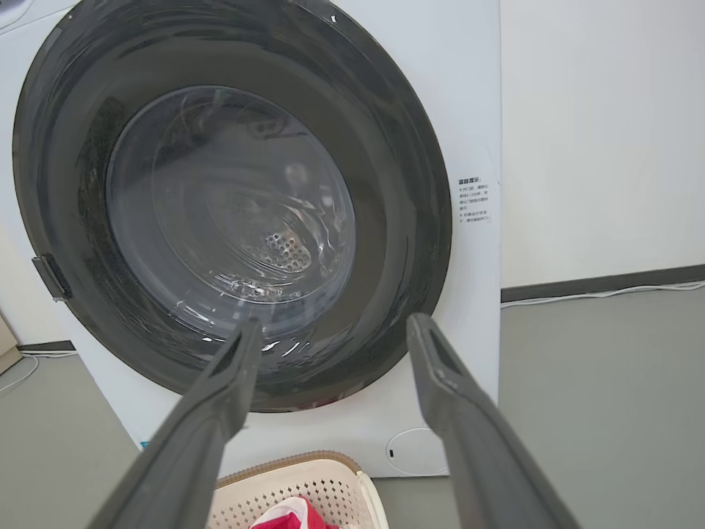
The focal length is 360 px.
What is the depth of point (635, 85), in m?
0.64
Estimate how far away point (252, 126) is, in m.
0.37
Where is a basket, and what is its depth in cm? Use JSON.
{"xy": [321, 476], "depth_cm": 48.1}
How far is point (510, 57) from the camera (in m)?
0.65
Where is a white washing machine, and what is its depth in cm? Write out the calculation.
Pixel: (233, 149)
Edge pixels: (12, 238), (499, 238)
Size in pixels = 499 − 12 = 487 px
Real size ≈ 58.3 cm
Distance = focal length × real size / size in pixels = 360 × 58.3 / 487 = 43.1 cm
